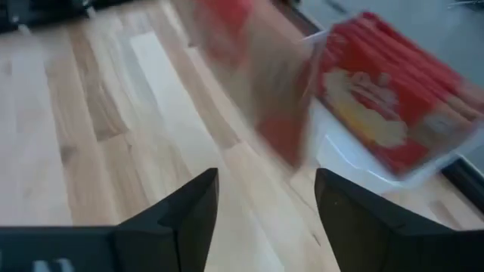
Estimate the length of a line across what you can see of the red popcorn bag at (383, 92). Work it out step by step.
True span ≈ 16.5 cm
Endpoints: (324, 48), (454, 145)
Span in the image = √((454 - 324)² + (145 - 48)²) = 162 px
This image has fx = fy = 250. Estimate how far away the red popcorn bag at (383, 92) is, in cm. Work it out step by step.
Depth = focal length × true span / span in the image = 250 × 16.5 / 162 = 25.5 cm
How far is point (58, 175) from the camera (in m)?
0.281
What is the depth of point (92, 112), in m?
0.329
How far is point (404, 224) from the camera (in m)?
0.061
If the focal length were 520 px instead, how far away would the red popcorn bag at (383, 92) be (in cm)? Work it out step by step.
Depth = focal length × true span / span in the image = 520 × 16.5 / 162 = 53.0 cm
